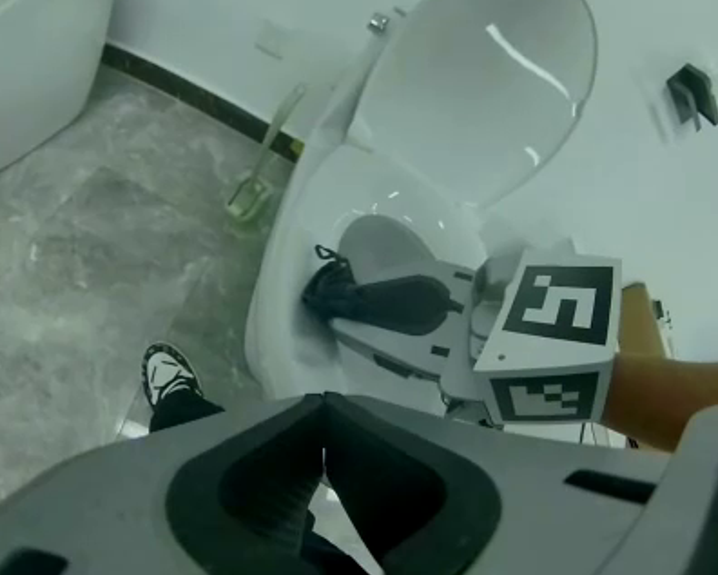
[request] Which has the larger depth value, the surface at <280, 13> or the surface at <508, 249>?
a. the surface at <280, 13>
b. the surface at <508, 249>
[reply] b
[request] Which has the larger depth value, the surface at <514, 361> or the surface at <252, 24>?
a. the surface at <252, 24>
b. the surface at <514, 361>
[reply] a
[request] Which has the larger depth value, the surface at <336, 296> or the lid at <495, 69>?
a. the lid at <495, 69>
b. the surface at <336, 296>
[reply] a
[request] Which has the larger depth value, the surface at <475, 316> or the surface at <423, 213>?
a. the surface at <423, 213>
b. the surface at <475, 316>
[reply] a
[request] How long would a straight line from the surface at <252, 24> to the lid at <495, 69> be?
a. 25.1 in
b. 14.2 in
[reply] a
[request] Give the 3D distance separating the surface at <514, 361> and the surface at <423, 213>.
a. 36.0 in
b. 9.2 in
c. 14.5 in
d. 22.8 in
[reply] c
